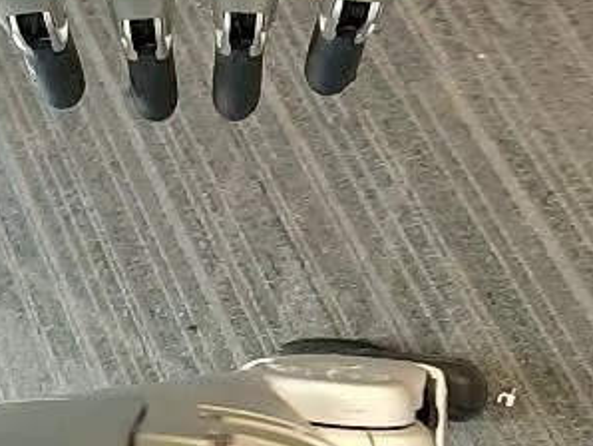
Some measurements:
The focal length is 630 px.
Between the spot at <512, 429> and the spot at <32, 429>, the more distant from the lens is the spot at <512, 429>.
The spot at <424, 231> appears at a camera distance of 0.583 meters.
The estimated depth of the spot at <440, 291> from the camera is 0.577 meters.
The spot at <440, 291> and the spot at <568, 28> are 0.255 meters apart.
The z-distance from the camera to the spot at <470, 357> is 0.571 meters.
The actual distance between the spot at <32, 429> and the spot at <470, 357> is close to 0.520 meters.
The range from the camera to the spot at <568, 28> is 0.595 meters.
The direct distance between the spot at <424, 231> and the spot at <126, 255> works out to 0.278 meters.
